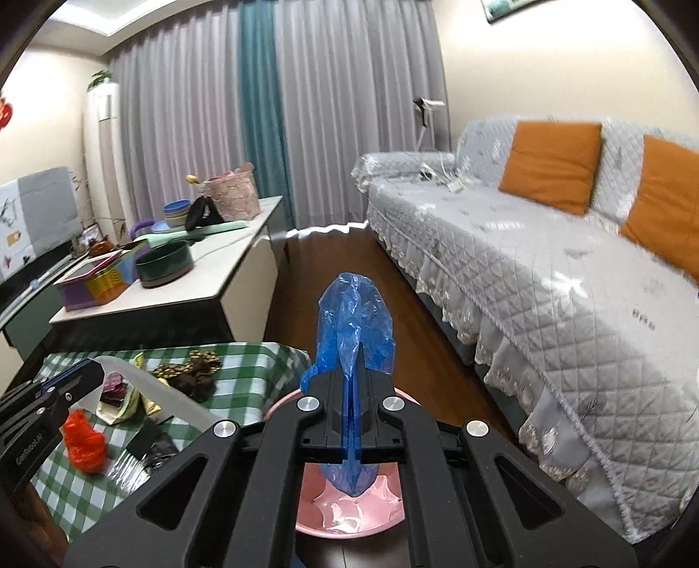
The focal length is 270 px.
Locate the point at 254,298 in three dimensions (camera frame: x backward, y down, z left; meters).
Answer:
(-0.661, 0.030, 0.244)

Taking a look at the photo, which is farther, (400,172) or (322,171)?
(322,171)

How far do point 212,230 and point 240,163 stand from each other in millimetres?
1402

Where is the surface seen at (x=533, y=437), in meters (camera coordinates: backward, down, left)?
(-0.334, 0.265, -0.324)

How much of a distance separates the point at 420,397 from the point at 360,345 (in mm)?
650

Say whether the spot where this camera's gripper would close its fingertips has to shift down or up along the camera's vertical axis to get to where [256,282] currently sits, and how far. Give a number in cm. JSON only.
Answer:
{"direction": "up", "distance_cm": 4.9}

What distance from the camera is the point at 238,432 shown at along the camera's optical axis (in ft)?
0.209

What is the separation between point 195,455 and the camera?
0.052 meters

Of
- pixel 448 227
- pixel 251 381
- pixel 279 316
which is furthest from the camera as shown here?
pixel 279 316

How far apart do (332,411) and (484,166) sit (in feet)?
5.557

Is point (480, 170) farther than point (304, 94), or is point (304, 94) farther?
point (304, 94)

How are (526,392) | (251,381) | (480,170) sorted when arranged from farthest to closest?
(480,170)
(526,392)
(251,381)

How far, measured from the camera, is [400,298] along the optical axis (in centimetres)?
114.9

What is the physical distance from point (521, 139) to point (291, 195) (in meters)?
1.719

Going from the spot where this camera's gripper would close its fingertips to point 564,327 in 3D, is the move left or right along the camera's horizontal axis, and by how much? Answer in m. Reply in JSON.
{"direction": "right", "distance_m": 0.321}

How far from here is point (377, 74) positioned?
1716mm

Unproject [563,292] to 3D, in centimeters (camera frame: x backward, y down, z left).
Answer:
(-31.5, 0.8, -32.9)

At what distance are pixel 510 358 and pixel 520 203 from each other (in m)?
0.674

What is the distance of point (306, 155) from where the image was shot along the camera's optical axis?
6.395ft

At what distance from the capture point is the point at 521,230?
55.1 centimetres

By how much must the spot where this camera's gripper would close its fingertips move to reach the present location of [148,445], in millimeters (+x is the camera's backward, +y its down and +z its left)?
(-90, 161, 251)

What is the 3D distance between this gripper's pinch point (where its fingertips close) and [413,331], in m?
0.842

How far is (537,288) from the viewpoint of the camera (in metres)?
0.368

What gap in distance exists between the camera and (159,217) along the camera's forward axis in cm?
189.9

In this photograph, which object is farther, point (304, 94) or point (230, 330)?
point (304, 94)

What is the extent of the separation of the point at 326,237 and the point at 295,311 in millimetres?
1018

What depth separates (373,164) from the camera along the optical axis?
158.9 cm
